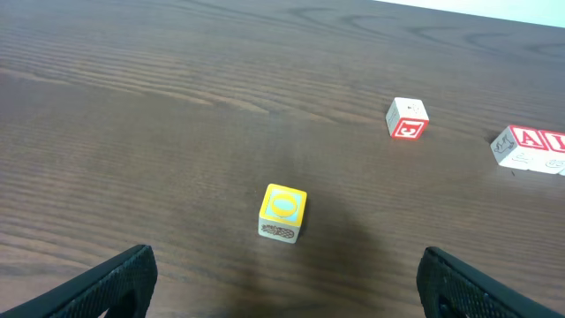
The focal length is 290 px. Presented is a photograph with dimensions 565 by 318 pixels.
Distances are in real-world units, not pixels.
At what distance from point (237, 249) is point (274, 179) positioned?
0.070 m

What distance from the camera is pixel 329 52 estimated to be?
1.312 feet

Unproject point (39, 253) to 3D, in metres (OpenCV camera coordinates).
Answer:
(-0.173, 0.066, 0.200)

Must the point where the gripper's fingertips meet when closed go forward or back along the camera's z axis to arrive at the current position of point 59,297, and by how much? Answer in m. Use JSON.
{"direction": "back", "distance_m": 0.035}

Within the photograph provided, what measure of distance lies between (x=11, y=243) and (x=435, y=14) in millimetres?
650

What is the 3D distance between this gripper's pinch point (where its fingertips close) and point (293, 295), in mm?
120

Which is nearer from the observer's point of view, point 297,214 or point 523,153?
point 297,214

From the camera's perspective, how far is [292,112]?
1.032 feet

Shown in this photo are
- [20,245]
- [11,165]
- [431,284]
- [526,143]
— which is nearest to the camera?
[431,284]

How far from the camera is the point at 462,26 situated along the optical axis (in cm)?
49.4

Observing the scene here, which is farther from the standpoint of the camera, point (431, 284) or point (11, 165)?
point (11, 165)

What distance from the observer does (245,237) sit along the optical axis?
221mm

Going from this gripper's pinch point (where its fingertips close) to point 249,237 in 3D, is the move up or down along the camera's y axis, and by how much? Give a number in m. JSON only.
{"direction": "down", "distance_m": 0.027}

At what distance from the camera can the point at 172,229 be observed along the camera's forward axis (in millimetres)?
220

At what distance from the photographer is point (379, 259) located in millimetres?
220

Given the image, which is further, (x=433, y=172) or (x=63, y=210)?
(x=433, y=172)

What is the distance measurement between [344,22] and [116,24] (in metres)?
0.340

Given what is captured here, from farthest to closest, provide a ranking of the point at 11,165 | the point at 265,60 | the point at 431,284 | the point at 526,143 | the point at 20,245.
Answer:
1. the point at 265,60
2. the point at 526,143
3. the point at 11,165
4. the point at 20,245
5. the point at 431,284

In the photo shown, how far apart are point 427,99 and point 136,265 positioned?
363mm

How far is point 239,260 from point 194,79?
0.220 m

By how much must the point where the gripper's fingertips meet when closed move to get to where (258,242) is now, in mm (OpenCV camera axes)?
(-20, 30, 124)

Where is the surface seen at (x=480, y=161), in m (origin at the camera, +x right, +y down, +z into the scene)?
(0.203, 0.002, 0.295)

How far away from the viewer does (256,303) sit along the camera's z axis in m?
0.193

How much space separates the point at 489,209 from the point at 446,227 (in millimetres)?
52

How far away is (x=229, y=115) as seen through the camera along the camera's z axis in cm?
30.3

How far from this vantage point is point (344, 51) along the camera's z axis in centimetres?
40.6

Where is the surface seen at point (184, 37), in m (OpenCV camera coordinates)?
(-0.138, -0.166, 0.390)
